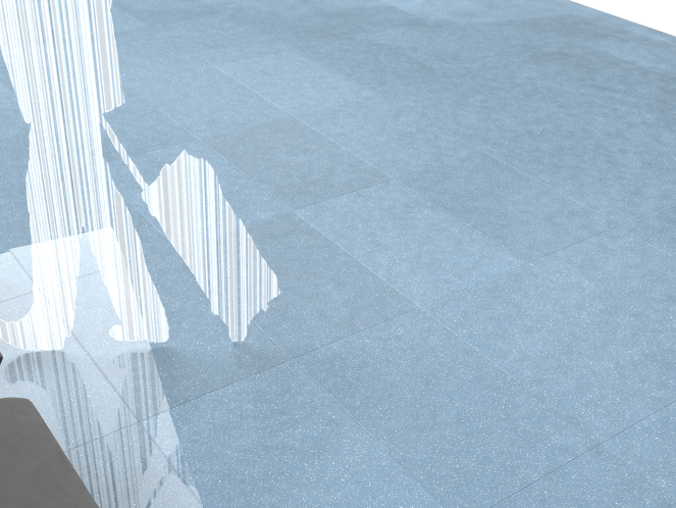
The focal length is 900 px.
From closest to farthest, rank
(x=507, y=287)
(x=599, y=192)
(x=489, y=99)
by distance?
1. (x=507, y=287)
2. (x=599, y=192)
3. (x=489, y=99)

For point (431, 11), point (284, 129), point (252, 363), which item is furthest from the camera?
point (431, 11)

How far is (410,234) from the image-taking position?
331cm

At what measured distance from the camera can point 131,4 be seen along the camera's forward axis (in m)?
5.48

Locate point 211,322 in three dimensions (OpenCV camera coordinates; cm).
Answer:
(-39, 21, 280)

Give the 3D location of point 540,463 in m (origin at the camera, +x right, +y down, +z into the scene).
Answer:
(0.52, 0.54, 2.35)

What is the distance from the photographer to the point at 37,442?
1.76 metres

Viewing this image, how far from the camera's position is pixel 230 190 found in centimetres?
353

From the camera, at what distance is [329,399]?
2522 mm

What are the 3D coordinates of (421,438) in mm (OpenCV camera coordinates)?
(222, 490, 2410)

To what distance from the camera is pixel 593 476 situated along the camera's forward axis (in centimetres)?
232

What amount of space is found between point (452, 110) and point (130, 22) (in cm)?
206

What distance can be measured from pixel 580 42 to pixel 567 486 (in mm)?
3507

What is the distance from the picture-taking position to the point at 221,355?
2.66 meters

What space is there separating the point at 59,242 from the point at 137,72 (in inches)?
89.5

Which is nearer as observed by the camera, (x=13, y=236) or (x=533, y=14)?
(x=13, y=236)

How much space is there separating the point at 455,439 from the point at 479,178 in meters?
1.55

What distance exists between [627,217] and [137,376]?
6.47 feet

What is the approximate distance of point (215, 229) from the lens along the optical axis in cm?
250

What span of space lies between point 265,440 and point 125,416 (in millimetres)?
388

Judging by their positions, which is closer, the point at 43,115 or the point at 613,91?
the point at 43,115

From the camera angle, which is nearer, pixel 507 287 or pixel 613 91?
pixel 507 287

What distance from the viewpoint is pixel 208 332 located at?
9.04 ft
